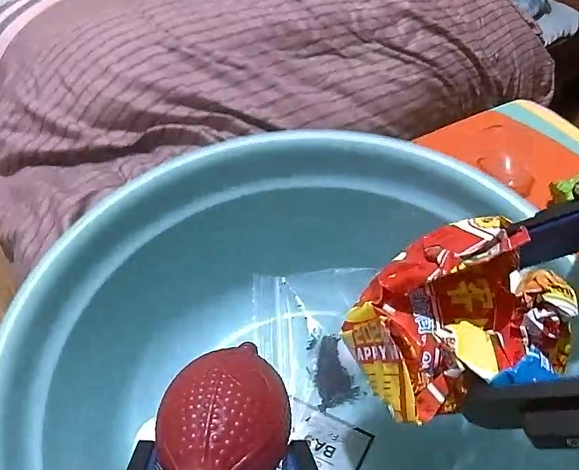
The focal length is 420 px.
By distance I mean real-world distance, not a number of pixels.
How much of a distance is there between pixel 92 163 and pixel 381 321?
1.396 feet

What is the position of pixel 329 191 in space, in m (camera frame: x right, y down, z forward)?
(0.021, -0.024, 0.225)

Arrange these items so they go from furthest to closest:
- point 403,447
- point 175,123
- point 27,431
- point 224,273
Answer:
point 175,123
point 224,273
point 403,447
point 27,431

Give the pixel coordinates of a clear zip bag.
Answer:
(295, 310)

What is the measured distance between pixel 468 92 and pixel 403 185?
24.64 inches

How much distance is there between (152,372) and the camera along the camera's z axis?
0.211 metres

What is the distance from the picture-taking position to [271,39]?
532 millimetres

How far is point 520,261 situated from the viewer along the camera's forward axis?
14.3cm

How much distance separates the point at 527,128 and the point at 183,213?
406 mm

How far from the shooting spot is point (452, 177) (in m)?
0.201

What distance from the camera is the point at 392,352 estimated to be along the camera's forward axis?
128 mm

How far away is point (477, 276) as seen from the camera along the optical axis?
0.424ft

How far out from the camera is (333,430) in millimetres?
201

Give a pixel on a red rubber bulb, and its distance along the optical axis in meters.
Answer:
[223, 427], 0.090 meters

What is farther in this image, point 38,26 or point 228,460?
point 38,26

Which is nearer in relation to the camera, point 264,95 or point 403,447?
point 403,447

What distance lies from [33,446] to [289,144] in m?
0.185

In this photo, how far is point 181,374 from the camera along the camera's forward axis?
0.359 feet

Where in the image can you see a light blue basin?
(102,310)

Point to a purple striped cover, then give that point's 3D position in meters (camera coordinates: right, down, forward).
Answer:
(226, 49), at (-0.068, -0.241, 0.500)

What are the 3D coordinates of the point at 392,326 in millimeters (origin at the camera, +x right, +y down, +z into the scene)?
(34, 28, 131)
